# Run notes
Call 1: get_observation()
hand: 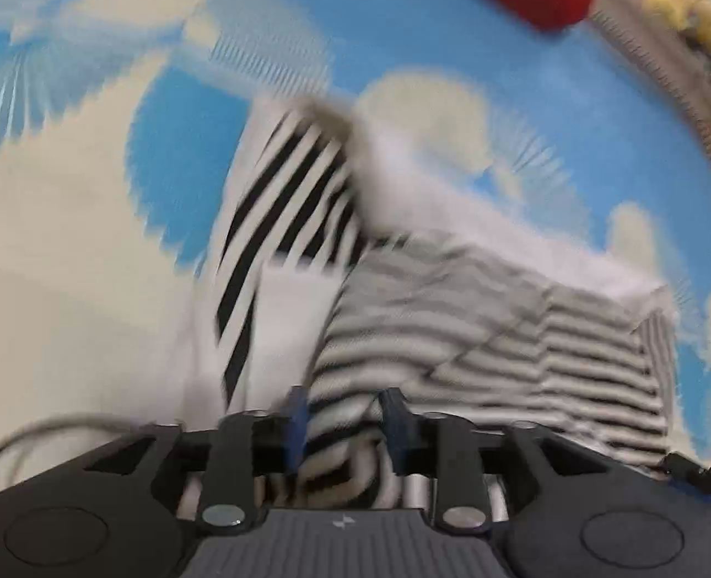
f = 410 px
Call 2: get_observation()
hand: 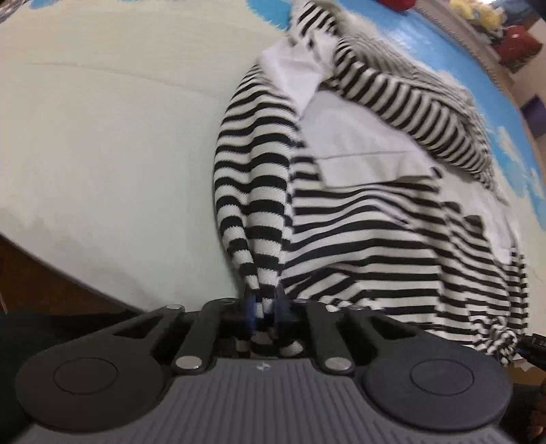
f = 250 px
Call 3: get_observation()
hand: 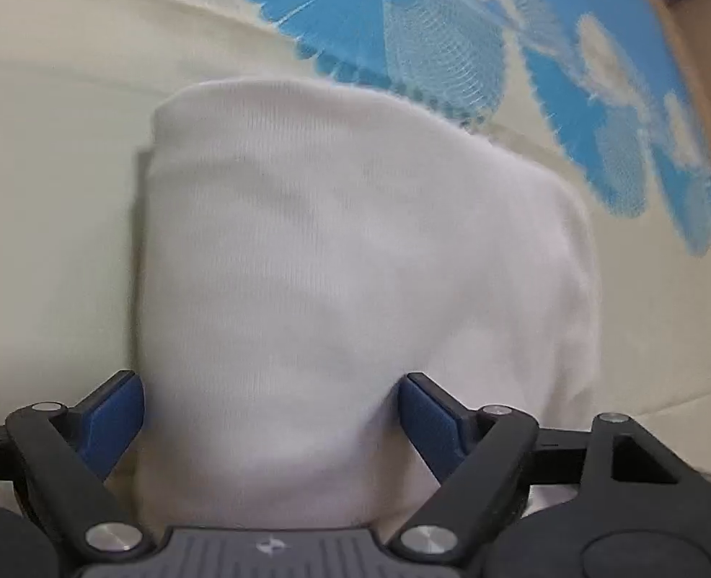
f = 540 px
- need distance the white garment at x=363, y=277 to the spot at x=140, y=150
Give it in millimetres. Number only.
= 115
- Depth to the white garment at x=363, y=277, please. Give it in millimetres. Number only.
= 154
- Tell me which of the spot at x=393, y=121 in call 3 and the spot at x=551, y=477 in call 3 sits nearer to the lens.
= spot at x=551, y=477 in call 3
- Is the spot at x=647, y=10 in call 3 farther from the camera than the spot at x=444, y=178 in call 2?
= yes
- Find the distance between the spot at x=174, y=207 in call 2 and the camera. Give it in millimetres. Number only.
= 201
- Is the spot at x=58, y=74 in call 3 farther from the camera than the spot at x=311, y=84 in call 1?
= no
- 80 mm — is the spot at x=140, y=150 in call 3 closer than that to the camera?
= no
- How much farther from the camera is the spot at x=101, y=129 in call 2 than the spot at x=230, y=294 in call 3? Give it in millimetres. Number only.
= 62
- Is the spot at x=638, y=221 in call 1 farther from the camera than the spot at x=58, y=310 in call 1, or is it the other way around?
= spot at x=638, y=221 in call 1
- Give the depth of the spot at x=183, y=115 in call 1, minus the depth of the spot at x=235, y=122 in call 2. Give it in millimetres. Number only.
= 65
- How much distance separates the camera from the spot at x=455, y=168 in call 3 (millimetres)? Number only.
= 178
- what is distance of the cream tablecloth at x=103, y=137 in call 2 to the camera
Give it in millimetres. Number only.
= 201
